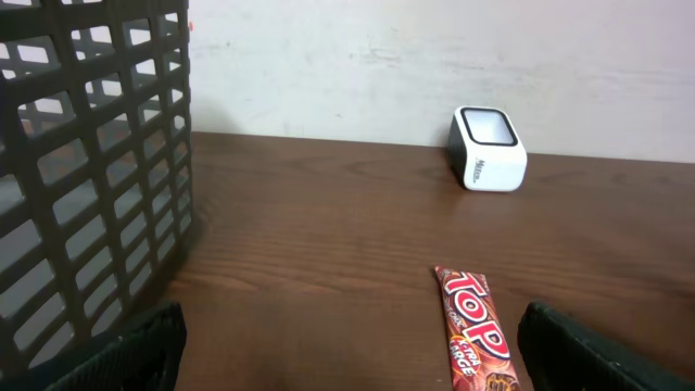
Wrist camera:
Please report the distance between the lens and the candy bar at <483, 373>.
Options: 0.25 metres | 1.04 metres | 0.12 metres | 0.51 metres
Answer: 0.25 metres
To aim at the candy bar, where should the TCP go, across and up or down?
Options: 0.10 metres left and 0.15 metres up | 0.10 metres right and 0.15 metres up | 0.10 metres left and 0.15 metres down | 0.10 metres right and 0.15 metres down
Answer: 0.10 metres right and 0.15 metres down
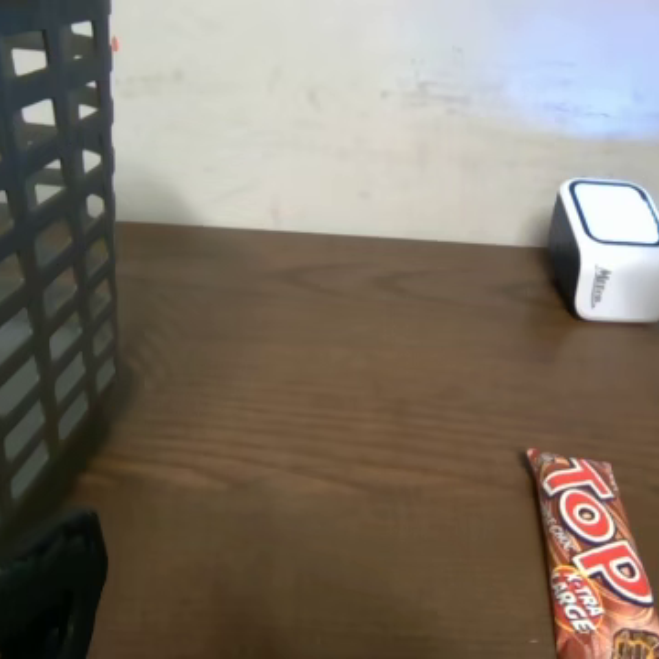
Please report the distance between the lens and the candy bar at <608, 628>.
Options: 0.25 metres | 0.43 metres | 0.14 metres | 0.08 metres
Answer: 0.25 metres
To aim at the candy bar at <608, 628>, where should the TCP go, across and up or down?
Options: 0.10 metres right and 0.15 metres up | 0.10 metres left and 0.15 metres up | 0.10 metres right and 0.15 metres down | 0.10 metres left and 0.15 metres down
Answer: 0.10 metres right and 0.15 metres down
